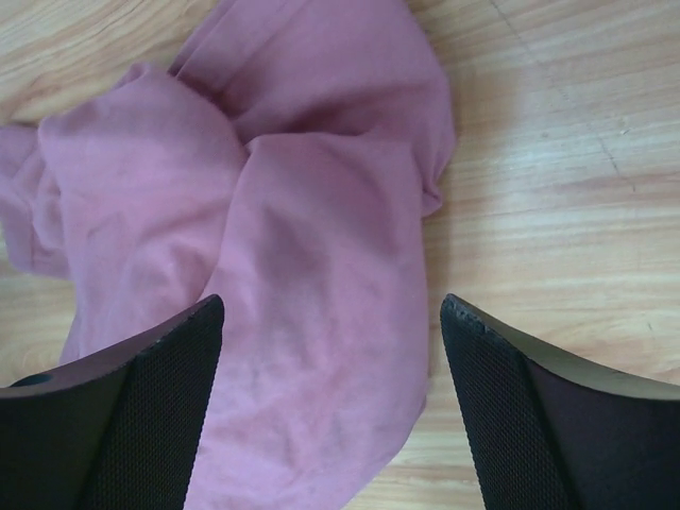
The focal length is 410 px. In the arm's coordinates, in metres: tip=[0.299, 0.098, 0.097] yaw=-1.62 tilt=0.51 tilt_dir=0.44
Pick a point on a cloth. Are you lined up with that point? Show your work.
Cloth: at (260, 174)
Where the gripper would land: (349, 276)
Error right in the image ≈ -0.034 m
Error up in the image ≈ 0.043 m
Image right, in the arm's axes = (cos(yaw), sin(yaw)) = (cos(-1.62), sin(-1.62)) = (-0.049, -0.999)
Image up, in the arm's axes = (-sin(yaw), cos(yaw)) = (0.999, -0.049)
Move = error right * image right + error up * image up = -0.034 * (-0.049, -0.999) + 0.043 * (0.999, -0.049) = (0.045, 0.032) m
Target = tip + move = (0.299, 0.098) + (0.045, 0.032) = (0.344, 0.130) m
Distance to move = sqrt(0.045^2 + 0.032^2) = 0.055 m
Lined up (within 0.02 m)? 0.055 >= 0.02, so no
